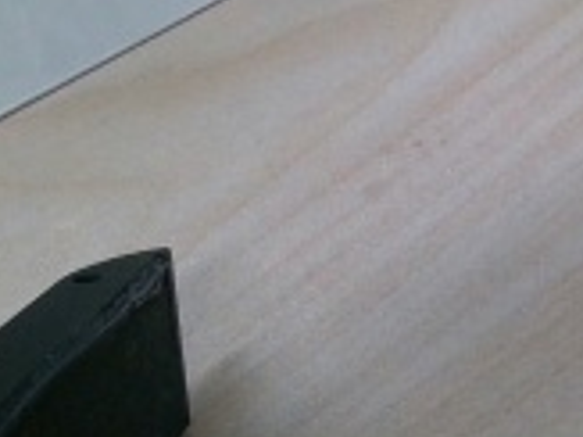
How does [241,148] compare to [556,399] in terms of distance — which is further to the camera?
[241,148]

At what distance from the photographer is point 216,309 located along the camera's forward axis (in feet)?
0.369

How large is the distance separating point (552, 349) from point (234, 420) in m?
0.043

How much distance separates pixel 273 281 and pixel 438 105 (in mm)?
39

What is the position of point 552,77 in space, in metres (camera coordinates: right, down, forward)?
(0.042, -0.023, 0.122)

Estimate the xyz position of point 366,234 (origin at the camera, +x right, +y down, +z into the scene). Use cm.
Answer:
(1.1, 0.2, 11.4)

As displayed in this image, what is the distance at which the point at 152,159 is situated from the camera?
128mm

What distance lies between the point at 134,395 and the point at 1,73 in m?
0.078

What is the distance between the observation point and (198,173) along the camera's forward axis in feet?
0.410

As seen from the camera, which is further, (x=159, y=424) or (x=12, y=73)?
(x=12, y=73)

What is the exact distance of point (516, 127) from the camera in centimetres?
11.8

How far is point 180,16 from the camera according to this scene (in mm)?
142

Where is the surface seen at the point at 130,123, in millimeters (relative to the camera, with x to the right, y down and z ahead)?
(-25, -15, 132)

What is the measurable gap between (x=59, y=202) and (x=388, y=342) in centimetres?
5.6

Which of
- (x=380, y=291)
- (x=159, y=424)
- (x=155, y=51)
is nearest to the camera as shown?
(x=159, y=424)

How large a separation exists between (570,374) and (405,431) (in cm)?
2.3

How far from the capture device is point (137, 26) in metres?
0.142

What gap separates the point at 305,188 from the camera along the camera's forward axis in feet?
0.394

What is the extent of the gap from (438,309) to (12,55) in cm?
8.5

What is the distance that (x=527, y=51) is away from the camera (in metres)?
0.125

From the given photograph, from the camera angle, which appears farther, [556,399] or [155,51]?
[155,51]

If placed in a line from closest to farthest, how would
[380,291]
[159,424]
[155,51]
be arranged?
[159,424], [380,291], [155,51]

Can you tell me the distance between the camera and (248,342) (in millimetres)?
109
